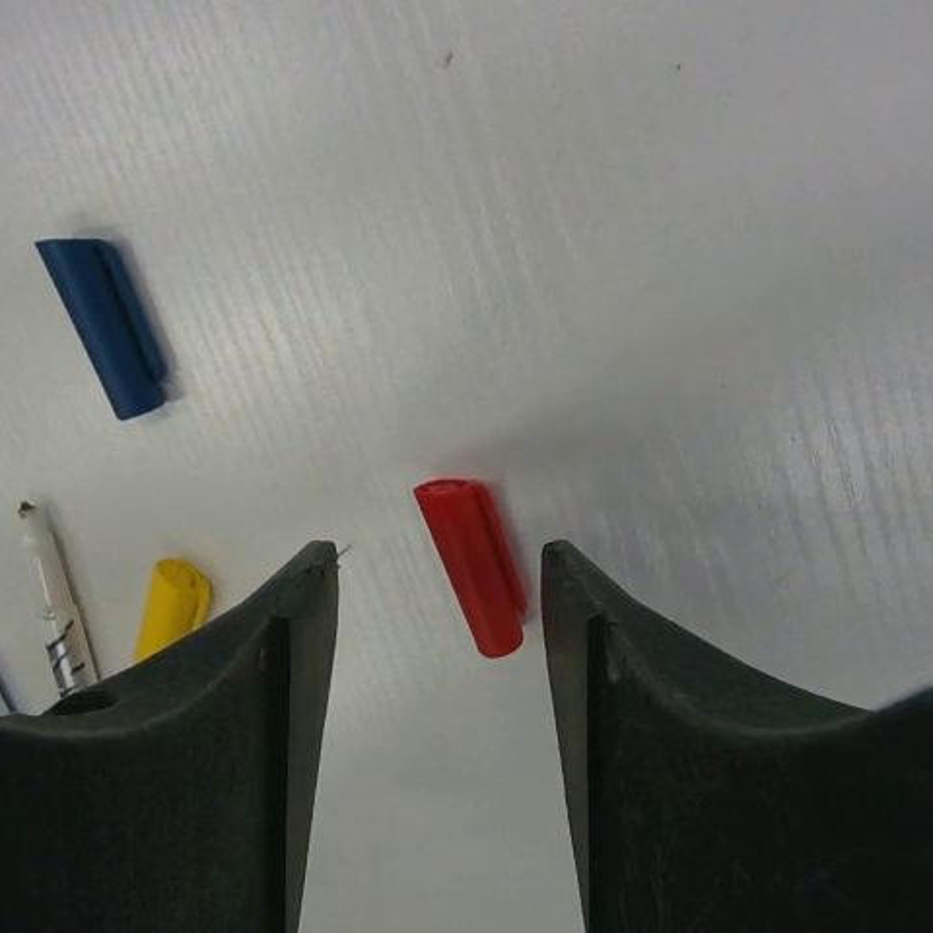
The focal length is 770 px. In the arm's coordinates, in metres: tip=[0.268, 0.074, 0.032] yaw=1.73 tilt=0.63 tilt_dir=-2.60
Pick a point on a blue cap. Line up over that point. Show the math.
Blue cap: pixel (88, 273)
Where the gripper would land: (457, 530)
Gap right in the picture: about -0.081 m
Gap up in the picture: about 0.053 m
Picture right, in the arm's axes = (cos(yaw), sin(yaw)) = (cos(1.73), sin(1.73)) = (-0.159, 0.987)
Picture up, in the arm's axes = (-sin(yaw), cos(yaw)) = (-0.987, -0.159)
Move = gap right * picture right + gap up * picture up = -0.081 * (-0.159, 0.987) + 0.053 * (-0.987, -0.159) = (-0.039, -0.088) m
Target = tip + move = (0.268, 0.074) + (-0.039, -0.088) = (0.229, -0.014) m
Length of the move = sqrt((-0.039)^2 + (-0.088)^2) = 0.096 m
Lined up before the move (within 0.02 m)? 0.096 >= 0.02, so no
